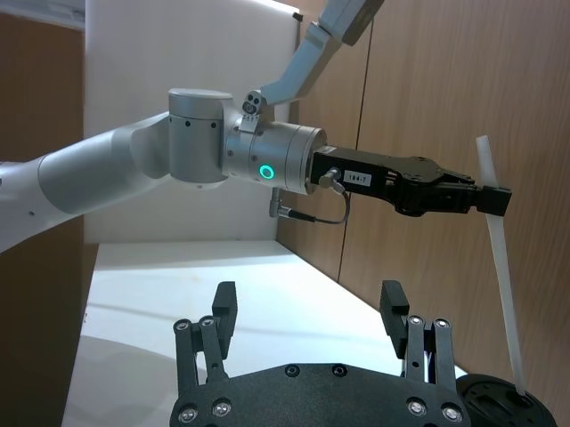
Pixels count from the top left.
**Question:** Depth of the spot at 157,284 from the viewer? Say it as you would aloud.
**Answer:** Seventy-one centimetres.

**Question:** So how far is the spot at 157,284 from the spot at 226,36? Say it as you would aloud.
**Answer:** Sixty-eight centimetres.

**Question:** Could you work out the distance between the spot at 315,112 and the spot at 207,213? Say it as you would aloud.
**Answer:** Forty-two centimetres.

